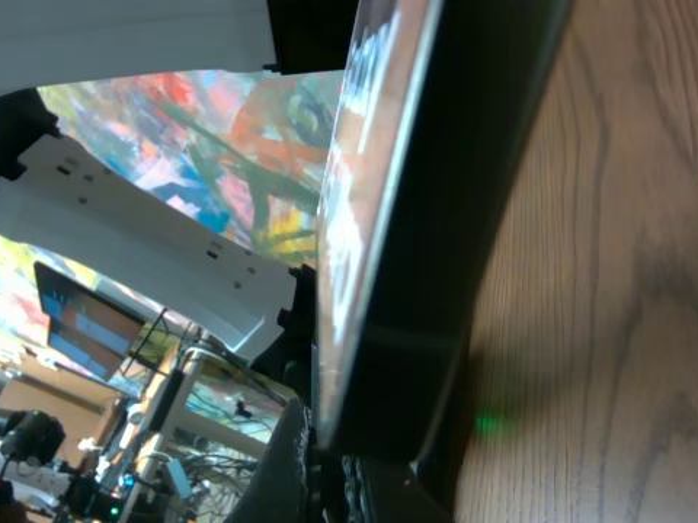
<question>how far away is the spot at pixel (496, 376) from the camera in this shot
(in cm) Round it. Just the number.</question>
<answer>37</answer>
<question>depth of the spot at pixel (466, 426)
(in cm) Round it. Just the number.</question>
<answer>38</answer>
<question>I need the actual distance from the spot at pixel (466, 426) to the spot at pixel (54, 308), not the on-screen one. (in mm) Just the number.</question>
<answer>1897</answer>
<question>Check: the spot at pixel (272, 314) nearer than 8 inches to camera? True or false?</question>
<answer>False.</answer>
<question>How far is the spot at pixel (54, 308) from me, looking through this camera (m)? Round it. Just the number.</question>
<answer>1.79</answer>
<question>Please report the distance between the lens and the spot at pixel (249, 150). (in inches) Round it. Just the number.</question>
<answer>42</answer>
